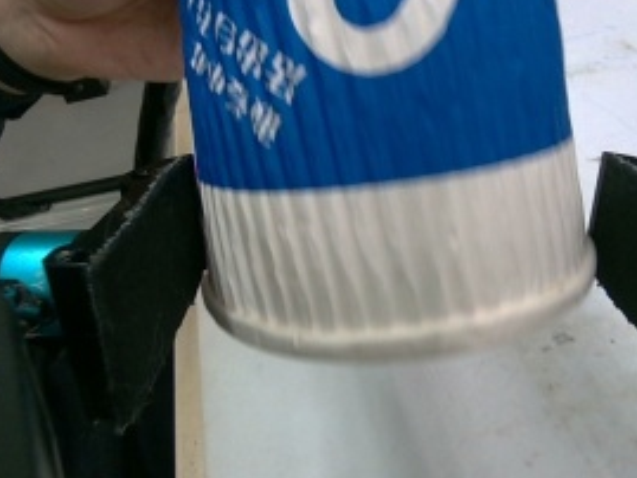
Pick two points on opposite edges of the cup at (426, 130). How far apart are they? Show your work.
Actual size ≈ 6.2 cm
Endpoints: (197, 151), (569, 118)
Apparent size = √((569 - 197)² + (151 - 118)²) = 373 px
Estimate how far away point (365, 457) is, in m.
0.201
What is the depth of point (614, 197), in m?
0.100
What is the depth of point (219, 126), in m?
0.082
